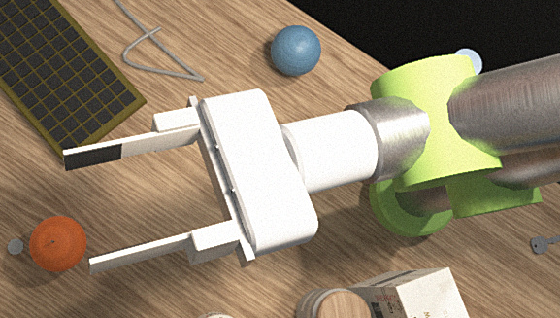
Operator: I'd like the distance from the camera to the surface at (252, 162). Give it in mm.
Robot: 400 mm
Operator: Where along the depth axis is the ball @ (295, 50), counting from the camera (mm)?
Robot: 740 mm
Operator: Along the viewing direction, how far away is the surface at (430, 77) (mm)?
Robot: 447 mm
